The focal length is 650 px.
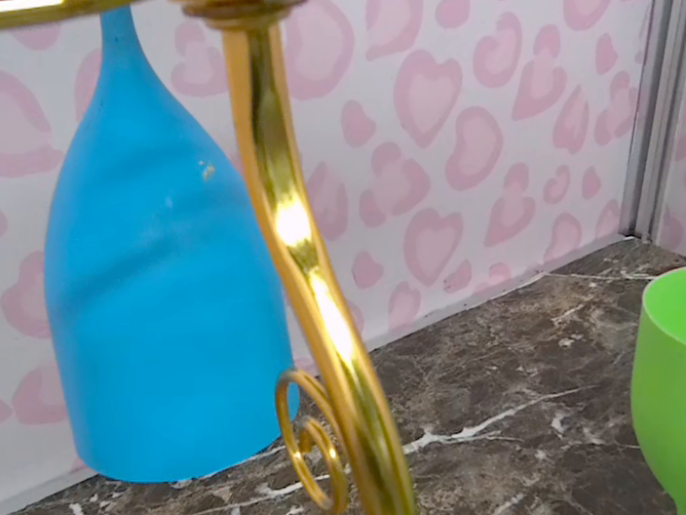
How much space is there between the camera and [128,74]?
0.187 metres

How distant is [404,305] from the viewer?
0.655 meters

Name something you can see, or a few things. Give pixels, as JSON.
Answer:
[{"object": "blue plastic wine glass", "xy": [156, 281]}]

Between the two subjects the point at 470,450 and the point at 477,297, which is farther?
the point at 477,297

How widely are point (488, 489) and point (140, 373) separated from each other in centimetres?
31.8

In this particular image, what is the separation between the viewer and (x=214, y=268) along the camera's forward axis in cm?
18.9

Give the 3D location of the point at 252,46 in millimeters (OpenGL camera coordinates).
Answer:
(-13, 27, -95)

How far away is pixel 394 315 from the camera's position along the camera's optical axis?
651mm

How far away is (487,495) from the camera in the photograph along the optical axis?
0.429 metres

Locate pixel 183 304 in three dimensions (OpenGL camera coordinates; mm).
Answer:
(-46, -13, -184)

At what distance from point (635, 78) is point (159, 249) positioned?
2.251 feet

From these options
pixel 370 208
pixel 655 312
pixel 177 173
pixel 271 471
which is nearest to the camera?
pixel 177 173

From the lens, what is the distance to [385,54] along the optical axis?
22.28 inches

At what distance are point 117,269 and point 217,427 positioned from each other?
0.053 meters

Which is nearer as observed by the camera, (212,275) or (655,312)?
(212,275)

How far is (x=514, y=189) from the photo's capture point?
2.267 ft

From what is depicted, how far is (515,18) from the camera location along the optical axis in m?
0.629

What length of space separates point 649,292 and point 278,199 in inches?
10.51
